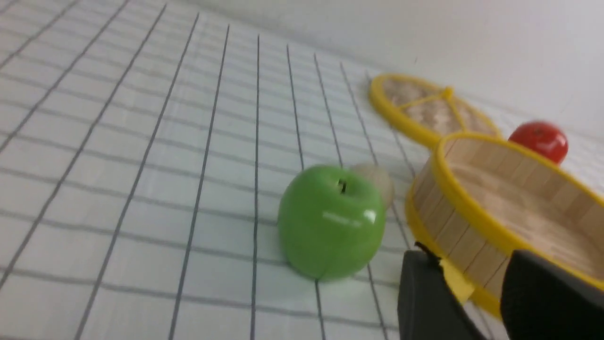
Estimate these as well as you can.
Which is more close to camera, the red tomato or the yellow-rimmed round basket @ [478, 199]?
yellow-rimmed round basket

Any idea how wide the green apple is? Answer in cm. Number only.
7.5

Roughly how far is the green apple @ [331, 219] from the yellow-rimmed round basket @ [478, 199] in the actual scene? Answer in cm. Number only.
23.8

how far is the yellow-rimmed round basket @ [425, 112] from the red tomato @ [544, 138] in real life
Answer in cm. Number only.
16.0

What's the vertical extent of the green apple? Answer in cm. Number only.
7.1

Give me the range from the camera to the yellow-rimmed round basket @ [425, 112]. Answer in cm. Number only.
62.3

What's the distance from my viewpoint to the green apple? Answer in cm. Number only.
28.2

